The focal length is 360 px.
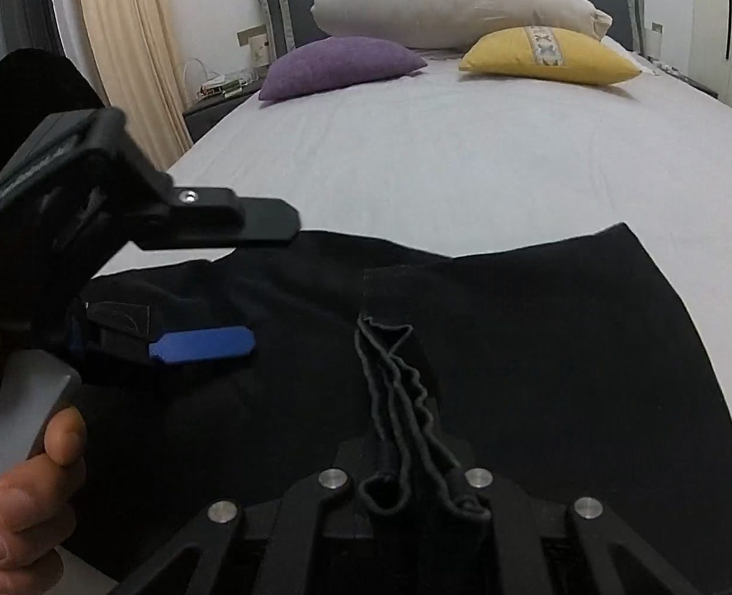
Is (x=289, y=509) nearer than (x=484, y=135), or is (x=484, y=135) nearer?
(x=289, y=509)

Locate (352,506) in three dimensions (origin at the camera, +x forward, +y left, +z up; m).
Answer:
(0.077, 0.004, -0.049)

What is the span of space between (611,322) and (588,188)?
196mm

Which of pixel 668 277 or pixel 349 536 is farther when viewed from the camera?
pixel 668 277

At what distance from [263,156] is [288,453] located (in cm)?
45.6

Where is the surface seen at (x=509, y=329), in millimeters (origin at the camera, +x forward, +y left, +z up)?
(182, -75, -16)

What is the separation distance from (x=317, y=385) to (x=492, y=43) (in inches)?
35.78

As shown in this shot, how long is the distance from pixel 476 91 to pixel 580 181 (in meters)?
0.398

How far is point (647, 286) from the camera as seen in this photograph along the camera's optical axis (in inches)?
7.37

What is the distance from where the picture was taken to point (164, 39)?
1.481m

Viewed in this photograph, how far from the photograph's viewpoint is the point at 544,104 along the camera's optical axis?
51.3 cm

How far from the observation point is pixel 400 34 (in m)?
1.071

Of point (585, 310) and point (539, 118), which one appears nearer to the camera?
point (585, 310)

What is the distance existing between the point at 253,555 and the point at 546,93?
30.76 inches

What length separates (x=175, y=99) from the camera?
5.341 ft

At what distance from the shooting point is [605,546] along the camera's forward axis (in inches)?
1.91

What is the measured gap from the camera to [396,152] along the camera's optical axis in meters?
0.414

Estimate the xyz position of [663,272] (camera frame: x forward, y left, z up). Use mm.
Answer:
(206, -220, 21)

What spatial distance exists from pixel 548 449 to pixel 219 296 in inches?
8.03

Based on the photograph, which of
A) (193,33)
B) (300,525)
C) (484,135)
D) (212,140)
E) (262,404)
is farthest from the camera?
(193,33)

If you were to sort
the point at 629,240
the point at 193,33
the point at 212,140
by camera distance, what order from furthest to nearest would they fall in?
the point at 193,33, the point at 212,140, the point at 629,240

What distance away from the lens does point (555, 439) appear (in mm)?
135

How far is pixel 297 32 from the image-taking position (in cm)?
159.2
